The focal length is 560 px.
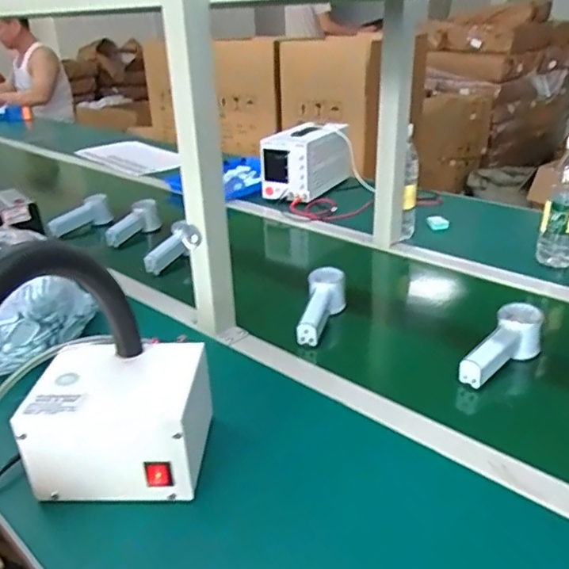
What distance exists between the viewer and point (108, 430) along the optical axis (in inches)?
21.50

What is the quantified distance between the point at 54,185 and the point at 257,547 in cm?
215.4

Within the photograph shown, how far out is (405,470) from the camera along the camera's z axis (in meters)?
0.55

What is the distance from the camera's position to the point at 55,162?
7.409 feet

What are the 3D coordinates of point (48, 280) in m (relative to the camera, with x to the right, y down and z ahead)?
(-0.306, -0.006, 0.722)

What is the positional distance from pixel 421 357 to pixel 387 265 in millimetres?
220

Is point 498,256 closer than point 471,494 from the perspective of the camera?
No

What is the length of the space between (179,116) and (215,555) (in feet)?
1.60

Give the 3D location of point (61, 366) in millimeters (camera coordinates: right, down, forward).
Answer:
(-230, 85, 575)

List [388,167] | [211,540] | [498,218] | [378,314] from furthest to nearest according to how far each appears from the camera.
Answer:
[498,218], [378,314], [388,167], [211,540]

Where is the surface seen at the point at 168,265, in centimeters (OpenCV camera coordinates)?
(-22.9, -3.7, 109.8)

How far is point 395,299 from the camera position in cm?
117.8

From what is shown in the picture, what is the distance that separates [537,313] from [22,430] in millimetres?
638

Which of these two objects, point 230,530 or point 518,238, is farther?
point 518,238

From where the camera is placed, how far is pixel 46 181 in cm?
234.7

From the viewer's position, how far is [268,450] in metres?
0.59

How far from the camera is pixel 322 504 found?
543 mm

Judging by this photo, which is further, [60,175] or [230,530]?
[60,175]

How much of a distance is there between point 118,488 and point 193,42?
1.652 feet

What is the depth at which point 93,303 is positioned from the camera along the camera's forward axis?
911 millimetres

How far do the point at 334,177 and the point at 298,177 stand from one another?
0.17m

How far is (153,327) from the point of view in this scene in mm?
864

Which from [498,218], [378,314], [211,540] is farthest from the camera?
[498,218]
